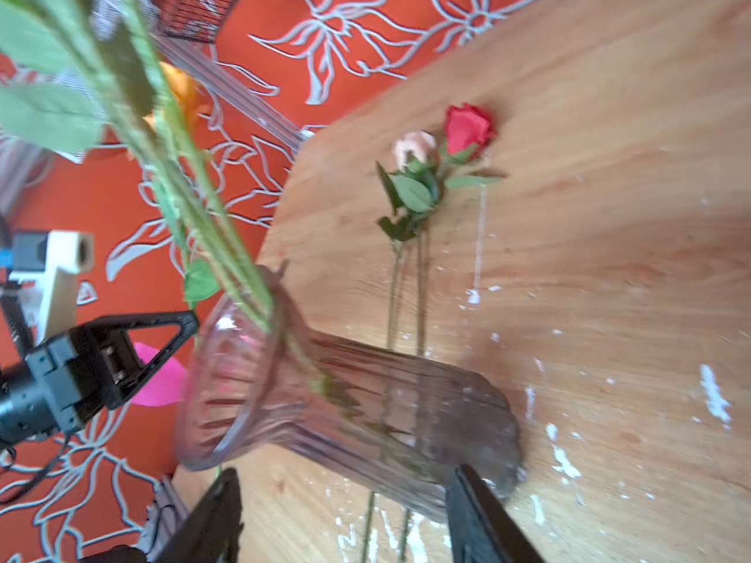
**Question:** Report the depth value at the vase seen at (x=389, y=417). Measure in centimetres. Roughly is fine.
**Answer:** 22 centimetres.

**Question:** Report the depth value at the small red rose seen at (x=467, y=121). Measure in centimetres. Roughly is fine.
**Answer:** 41 centimetres.

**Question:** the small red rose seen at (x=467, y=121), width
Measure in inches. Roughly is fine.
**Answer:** 2 inches.

